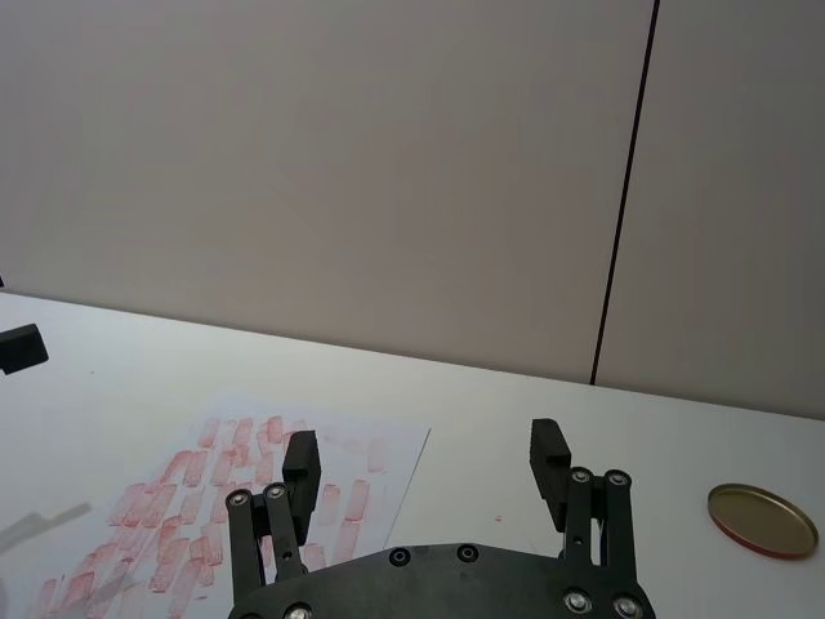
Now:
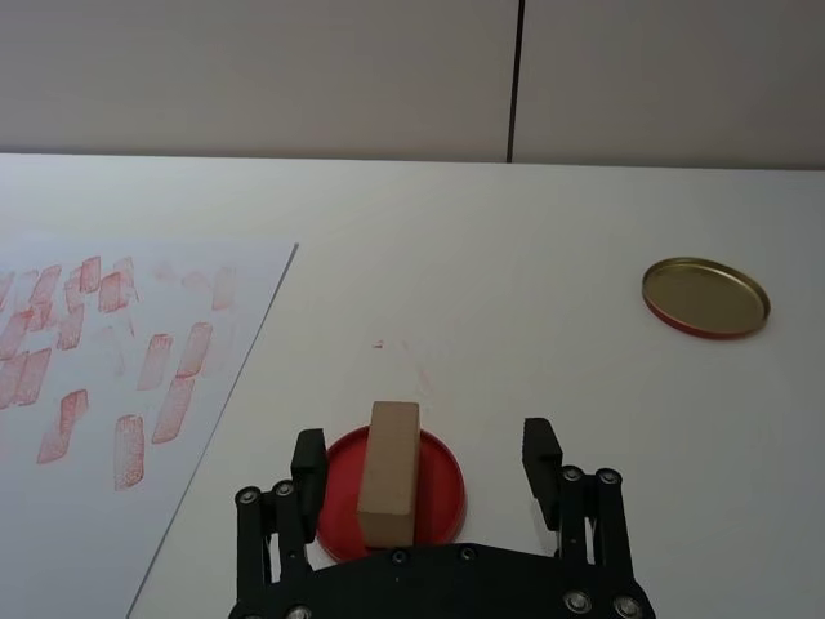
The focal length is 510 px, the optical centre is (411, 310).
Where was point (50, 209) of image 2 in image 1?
[242, 373]
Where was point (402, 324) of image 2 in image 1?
[515, 505]
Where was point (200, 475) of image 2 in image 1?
hidden
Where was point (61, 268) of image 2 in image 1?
[252, 421]
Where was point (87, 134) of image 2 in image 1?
[270, 319]
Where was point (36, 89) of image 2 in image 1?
[247, 286]
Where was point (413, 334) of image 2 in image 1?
[524, 514]
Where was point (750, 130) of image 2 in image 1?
[792, 385]
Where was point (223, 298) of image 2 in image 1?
[376, 463]
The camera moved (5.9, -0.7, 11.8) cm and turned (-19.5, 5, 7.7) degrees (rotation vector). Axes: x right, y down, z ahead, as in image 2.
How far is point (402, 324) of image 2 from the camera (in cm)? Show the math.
In image 1: (515, 505)
Lens distortion: small
With the camera's turn undone = (515, 505) rotated by (19.5, -5, -7.7) degrees = (476, 310)
Parallax in x = 476 - 402 = 74 px
Pixels from centre = 476 - 411 = 65 px
Depth = (focal length × move right - pixels from centre × move ahead) / parallax = (510 × 5.9 - 65 × 11.8) / 74 = (3009 - 767) / 74 = 2242 / 74 = 30.3 cm
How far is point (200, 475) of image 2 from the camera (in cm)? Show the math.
In image 1: hidden, so can't triangulate
Estimated depth ≈ 23.3 cm
